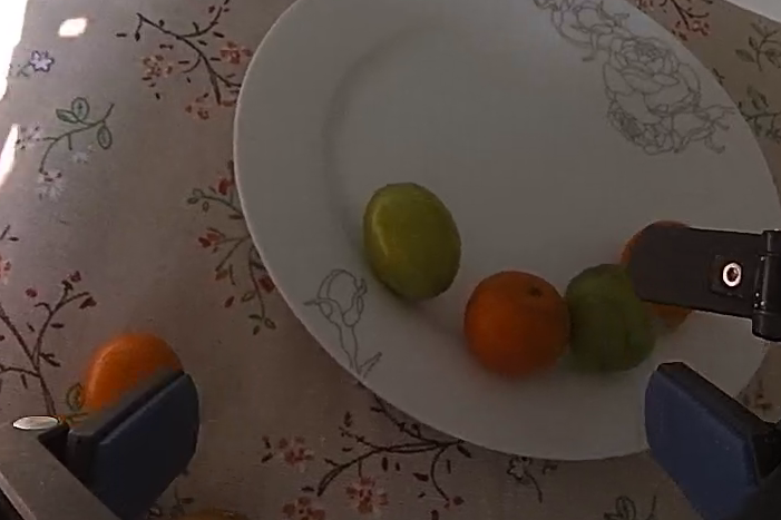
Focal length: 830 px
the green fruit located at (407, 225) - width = 0.03 metres
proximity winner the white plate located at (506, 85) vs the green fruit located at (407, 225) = the green fruit
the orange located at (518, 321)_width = 0.03 metres
